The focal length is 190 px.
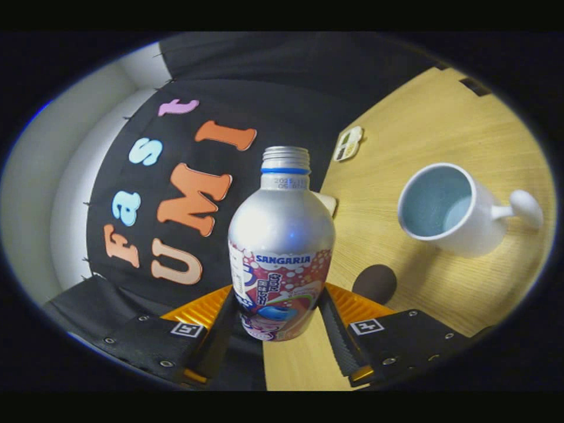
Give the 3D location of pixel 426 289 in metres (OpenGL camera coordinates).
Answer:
(0.161, -0.095, -0.148)

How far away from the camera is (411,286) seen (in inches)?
6.77

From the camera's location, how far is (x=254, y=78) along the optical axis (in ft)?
2.37

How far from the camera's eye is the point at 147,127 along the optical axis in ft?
2.40

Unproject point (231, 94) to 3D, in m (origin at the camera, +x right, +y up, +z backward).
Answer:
(-0.230, 0.653, -0.744)

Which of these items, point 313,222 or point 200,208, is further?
point 200,208

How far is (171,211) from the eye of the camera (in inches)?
32.57

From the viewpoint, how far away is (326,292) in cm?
12.0

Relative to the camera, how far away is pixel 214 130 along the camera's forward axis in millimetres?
776

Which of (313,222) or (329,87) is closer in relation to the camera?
(313,222)

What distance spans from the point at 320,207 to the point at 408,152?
10.36 inches

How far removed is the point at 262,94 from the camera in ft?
2.47

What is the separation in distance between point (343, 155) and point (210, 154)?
1.907ft

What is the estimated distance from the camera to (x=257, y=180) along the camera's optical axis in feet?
2.76

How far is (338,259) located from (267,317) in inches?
12.19

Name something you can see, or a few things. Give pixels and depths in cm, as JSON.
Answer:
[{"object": "bottle", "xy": [280, 247], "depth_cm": 8.8}]

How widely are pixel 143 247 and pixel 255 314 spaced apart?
105.5 cm

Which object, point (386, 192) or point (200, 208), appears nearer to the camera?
point (386, 192)
